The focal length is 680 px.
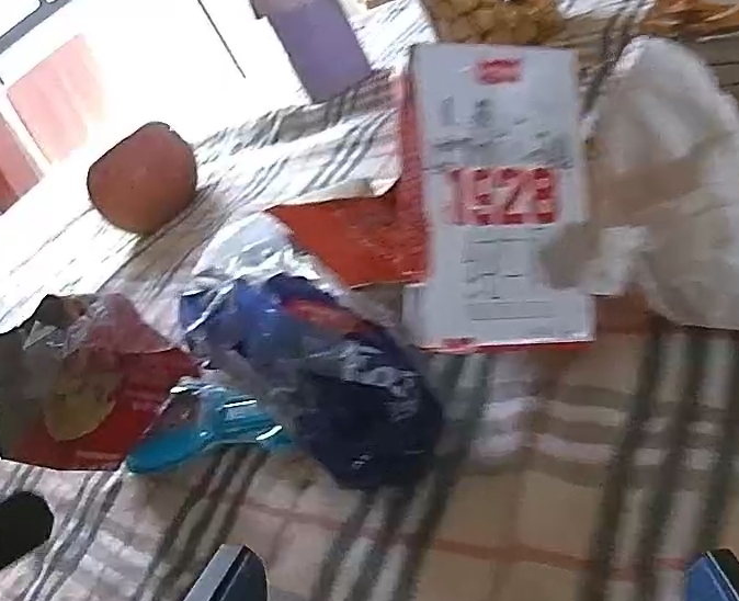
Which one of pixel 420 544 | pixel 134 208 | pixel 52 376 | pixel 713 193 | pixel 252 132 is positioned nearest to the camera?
pixel 713 193

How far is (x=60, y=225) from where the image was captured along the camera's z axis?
2.620 ft

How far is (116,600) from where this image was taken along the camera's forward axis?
217 mm

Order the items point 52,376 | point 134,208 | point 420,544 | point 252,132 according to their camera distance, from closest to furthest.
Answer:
point 420,544
point 52,376
point 134,208
point 252,132

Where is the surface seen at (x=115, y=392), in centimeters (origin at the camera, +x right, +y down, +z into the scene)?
(-9.8, 3.3, 24.5)

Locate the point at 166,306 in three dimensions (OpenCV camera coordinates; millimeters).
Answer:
(-112, 2, 362)

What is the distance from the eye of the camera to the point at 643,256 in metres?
0.167

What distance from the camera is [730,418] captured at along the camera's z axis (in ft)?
0.502

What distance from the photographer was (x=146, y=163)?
0.500m

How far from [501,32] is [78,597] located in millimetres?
411

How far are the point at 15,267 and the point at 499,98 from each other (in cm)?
72.8

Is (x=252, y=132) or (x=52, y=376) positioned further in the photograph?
(x=252, y=132)

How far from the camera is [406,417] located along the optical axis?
0.601 feet

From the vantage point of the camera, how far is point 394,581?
0.169 metres

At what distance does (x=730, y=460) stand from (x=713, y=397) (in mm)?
22

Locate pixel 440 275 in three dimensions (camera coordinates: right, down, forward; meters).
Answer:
(0.019, -0.007, 0.178)

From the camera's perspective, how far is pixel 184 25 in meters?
3.581

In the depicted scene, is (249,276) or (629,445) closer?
(629,445)

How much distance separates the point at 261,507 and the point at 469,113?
0.140m

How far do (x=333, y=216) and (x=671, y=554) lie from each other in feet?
0.499

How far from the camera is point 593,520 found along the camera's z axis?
150mm

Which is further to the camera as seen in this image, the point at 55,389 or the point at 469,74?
the point at 55,389

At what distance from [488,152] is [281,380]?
0.279 feet
